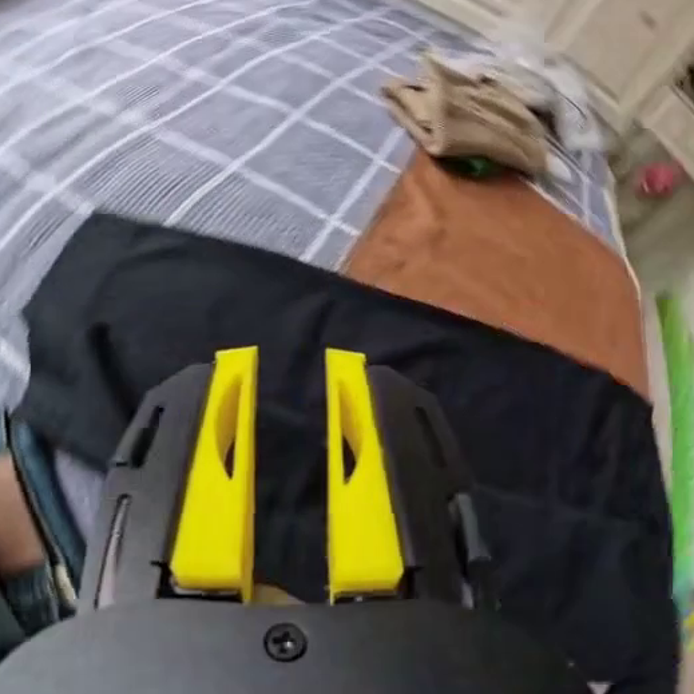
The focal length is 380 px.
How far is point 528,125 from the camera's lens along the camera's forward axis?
4.779ft

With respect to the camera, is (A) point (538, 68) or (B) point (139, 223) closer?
(B) point (139, 223)

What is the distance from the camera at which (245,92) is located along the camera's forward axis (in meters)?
1.160

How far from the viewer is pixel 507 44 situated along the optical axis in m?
1.904

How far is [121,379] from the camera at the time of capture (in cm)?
62.0

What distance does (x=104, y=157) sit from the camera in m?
0.830

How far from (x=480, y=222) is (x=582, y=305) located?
50.0 centimetres

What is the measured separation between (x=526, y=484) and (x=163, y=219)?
1.093 metres

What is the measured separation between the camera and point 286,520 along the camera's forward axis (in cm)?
63.5

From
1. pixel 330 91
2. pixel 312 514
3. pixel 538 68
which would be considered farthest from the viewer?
pixel 538 68

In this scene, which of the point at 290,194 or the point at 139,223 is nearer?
the point at 139,223

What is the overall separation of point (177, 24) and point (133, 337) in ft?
5.357

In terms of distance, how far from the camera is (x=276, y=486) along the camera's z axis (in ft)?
2.148

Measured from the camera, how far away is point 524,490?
0.838m

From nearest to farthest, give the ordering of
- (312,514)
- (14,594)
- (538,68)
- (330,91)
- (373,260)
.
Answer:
(14,594)
(312,514)
(373,260)
(330,91)
(538,68)

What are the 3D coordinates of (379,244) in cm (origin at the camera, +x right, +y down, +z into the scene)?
(9.3, -28.3, 102.6)

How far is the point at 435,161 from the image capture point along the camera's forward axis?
132.3 centimetres

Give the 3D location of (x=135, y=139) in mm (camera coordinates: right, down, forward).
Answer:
(-600, -621, 899)

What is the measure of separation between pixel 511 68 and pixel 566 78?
0.579m

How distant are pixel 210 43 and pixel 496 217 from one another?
138.9 cm

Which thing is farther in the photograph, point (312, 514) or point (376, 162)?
point (376, 162)

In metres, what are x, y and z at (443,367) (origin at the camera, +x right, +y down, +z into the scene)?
(0.235, 0.047, 0.908)

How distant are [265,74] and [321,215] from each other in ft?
2.603
